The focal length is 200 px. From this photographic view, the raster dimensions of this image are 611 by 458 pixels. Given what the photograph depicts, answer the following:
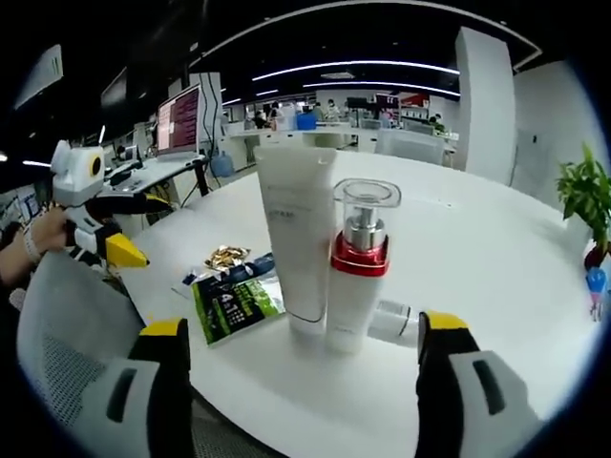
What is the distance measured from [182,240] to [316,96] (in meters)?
5.524

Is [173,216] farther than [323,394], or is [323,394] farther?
[173,216]

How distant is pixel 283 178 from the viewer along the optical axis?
4.91 inches

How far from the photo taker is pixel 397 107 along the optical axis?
3.402 m

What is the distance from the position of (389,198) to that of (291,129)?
119.62 inches

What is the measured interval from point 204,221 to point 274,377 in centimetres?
38.7

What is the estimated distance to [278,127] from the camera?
2.806 meters

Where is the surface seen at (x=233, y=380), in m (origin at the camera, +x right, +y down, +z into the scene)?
(-0.070, 0.152, 0.150)

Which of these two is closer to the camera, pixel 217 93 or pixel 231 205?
pixel 231 205

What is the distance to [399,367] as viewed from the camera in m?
0.150

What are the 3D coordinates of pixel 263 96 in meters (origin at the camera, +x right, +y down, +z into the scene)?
(-1.126, -3.676, 4.657)

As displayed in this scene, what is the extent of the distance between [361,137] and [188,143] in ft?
6.845

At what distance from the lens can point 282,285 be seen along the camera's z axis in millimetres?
174

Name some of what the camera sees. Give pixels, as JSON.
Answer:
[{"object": "small clear bottle", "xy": [393, 322]}]

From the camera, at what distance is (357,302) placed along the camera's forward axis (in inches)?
5.06

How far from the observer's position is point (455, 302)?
0.662 feet

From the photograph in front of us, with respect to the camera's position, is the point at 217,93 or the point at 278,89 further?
the point at 278,89

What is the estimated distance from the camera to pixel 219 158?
3.135m
